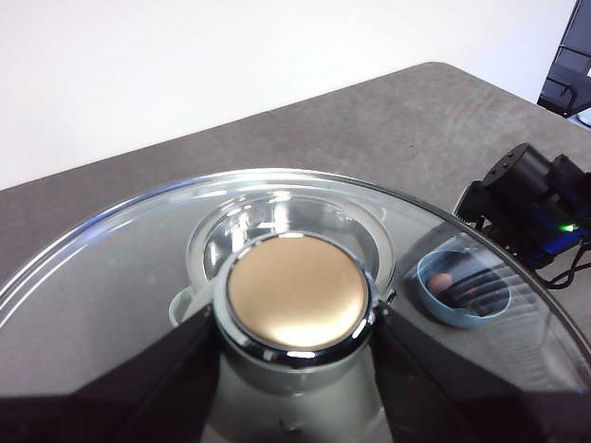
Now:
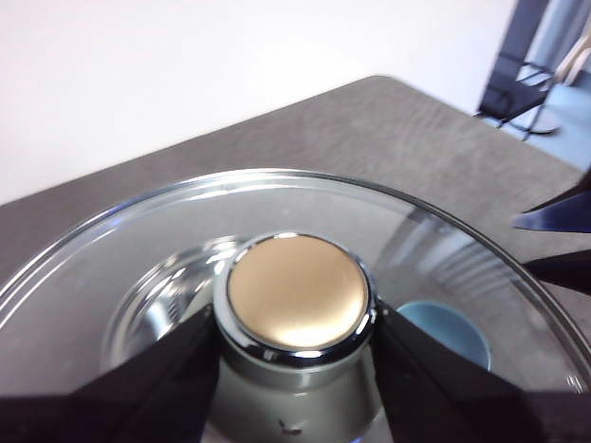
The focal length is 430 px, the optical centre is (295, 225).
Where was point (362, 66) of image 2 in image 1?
[417, 52]
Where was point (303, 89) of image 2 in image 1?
[358, 72]
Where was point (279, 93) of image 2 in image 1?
[335, 75]
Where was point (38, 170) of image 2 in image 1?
[126, 134]
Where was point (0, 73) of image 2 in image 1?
[102, 47]
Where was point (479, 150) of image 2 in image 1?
[529, 130]
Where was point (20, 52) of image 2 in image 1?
[118, 30]
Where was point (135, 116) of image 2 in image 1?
[207, 91]
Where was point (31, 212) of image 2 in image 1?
[119, 169]
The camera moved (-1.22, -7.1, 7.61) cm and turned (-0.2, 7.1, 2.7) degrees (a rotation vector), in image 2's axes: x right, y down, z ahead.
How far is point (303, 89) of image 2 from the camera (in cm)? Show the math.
Same point in image 1: (358, 72)
Lens distortion: small
With the camera's turn undone = (358, 72) rotated by (0.2, -7.1, -2.7) degrees = (297, 70)
Parallax in y = 70 - 89 = -19 px
Pixels from centre = 70 - 225 = -155 px
Depth = (focal length * move down - pixels from centre * move ahead) / parallax = (430 * (-7.1) - (-155) * 7.61) / (-19) = (-3053 - (-1179.55)) / (-19) = -1873.45 / (-19) = 98.6 cm
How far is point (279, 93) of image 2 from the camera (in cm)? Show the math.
Same point in image 1: (335, 75)
Lens distortion: small
With the camera's turn undone = (335, 75) rotated by (0.2, -7.1, -2.7) degrees = (275, 73)
Parallax in y = 73 - 93 = -20 px
Pixels from centre = 73 - 225 = -152 px
Depth = (focal length * move down - pixels from centre * move ahead) / parallax = (430 * (-7.1) - (-152) * 7.61) / (-20) = (-3053 - (-1156.72)) / (-20) = -1896.28 / (-20) = 94.8 cm
